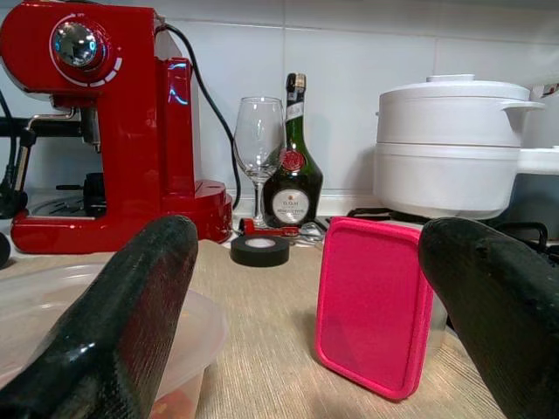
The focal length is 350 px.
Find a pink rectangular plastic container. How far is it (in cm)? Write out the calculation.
Location: (376, 292)
Edges: (363, 385), (385, 223)
Size in the image = √((385 − 363)² + (385 − 223)²) = 163 px
True size ≈ 9.1 cm
Distance = focal length × true size ÷ size in the image = 350 × 9.1 ÷ 163 = 19.5 cm
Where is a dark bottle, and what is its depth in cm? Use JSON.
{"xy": [292, 191], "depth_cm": 54.6}
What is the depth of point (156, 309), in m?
0.07
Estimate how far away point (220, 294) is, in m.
0.32
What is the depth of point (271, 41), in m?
0.63
